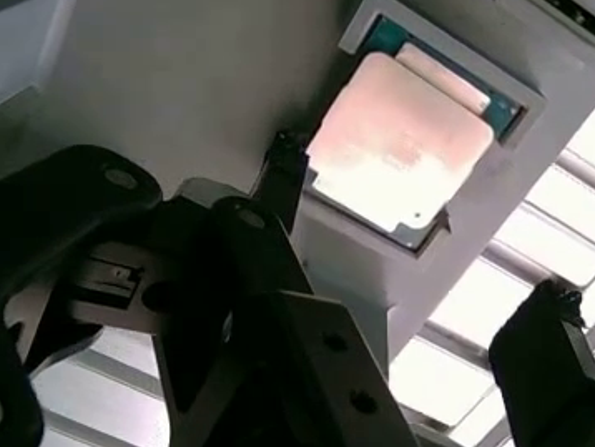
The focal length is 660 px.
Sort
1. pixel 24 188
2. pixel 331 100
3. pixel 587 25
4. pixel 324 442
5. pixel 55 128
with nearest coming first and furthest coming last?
pixel 324 442
pixel 24 188
pixel 587 25
pixel 331 100
pixel 55 128

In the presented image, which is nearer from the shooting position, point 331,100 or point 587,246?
point 331,100

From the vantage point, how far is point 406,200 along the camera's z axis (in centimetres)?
19.4

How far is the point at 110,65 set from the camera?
200mm

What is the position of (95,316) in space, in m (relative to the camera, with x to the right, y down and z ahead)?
(-0.030, 0.014, 0.101)

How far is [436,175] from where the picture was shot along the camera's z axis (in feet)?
0.619

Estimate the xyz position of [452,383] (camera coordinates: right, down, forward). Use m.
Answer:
(0.061, 0.063, 0.251)

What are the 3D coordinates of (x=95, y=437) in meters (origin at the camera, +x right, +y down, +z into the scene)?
(-0.086, 0.091, 0.282)

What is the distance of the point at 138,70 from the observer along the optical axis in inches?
7.87

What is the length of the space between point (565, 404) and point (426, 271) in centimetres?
10.6

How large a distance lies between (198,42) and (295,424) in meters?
0.141

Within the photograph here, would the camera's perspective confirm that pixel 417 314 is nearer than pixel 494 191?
No

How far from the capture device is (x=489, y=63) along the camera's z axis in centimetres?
17.7

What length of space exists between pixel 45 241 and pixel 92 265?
0.039 feet

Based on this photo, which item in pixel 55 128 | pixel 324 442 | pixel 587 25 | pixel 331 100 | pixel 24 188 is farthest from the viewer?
pixel 55 128

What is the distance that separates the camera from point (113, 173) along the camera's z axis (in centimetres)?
10.7

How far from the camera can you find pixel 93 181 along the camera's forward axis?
104 mm

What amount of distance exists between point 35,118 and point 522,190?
15.0 centimetres

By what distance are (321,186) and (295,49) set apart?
0.039 metres

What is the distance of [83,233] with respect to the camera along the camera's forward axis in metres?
0.093

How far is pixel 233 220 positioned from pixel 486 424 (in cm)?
19.0

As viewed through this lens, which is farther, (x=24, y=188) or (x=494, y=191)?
(x=494, y=191)

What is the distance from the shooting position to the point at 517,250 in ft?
0.730
